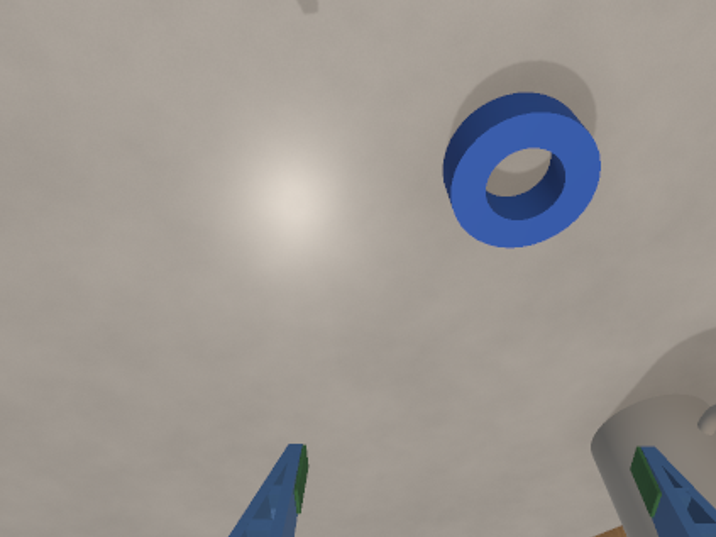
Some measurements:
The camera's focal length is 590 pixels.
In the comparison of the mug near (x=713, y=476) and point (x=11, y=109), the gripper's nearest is point (x=11, y=109).
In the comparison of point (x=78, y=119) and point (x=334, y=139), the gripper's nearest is point (x=334, y=139).
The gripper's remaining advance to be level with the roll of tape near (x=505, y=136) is 4.3 inches.
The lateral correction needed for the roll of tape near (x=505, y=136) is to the right.
